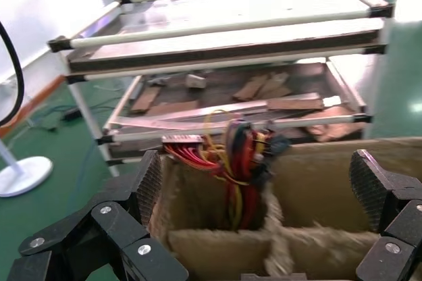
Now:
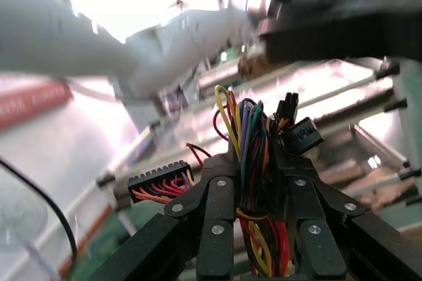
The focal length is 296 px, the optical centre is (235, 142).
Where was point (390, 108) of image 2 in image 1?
[369, 51]
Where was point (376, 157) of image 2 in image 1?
[338, 96]
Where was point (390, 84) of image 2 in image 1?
[379, 26]
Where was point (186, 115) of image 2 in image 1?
[162, 0]
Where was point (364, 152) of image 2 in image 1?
[329, 89]
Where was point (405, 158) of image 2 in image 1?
[363, 103]
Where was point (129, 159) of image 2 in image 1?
[89, 29]
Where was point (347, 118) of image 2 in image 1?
[325, 49]
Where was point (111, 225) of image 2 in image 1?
[59, 99]
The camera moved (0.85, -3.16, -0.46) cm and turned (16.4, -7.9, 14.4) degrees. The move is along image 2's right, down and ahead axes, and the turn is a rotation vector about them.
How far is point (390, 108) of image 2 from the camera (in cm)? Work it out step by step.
Match in image 1: (369, 51)
Lens distortion: small
With the camera's turn undone = (369, 51) rotated by (-16.4, 7.9, -14.4) degrees = (394, 99)
Disparity in y = 99 − 108 = -9 px, too small to triangulate
Depth by eye ≈ 94.1 cm
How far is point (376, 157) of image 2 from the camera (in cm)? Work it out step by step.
Match in image 1: (338, 96)
Lens distortion: small
With the camera's turn undone = (338, 96) rotated by (-16.4, 7.9, -14.4) degrees = (379, 150)
Disparity in y = 150 − 157 = -7 px, too small to triangulate
Depth by eye ≈ 132.4 cm
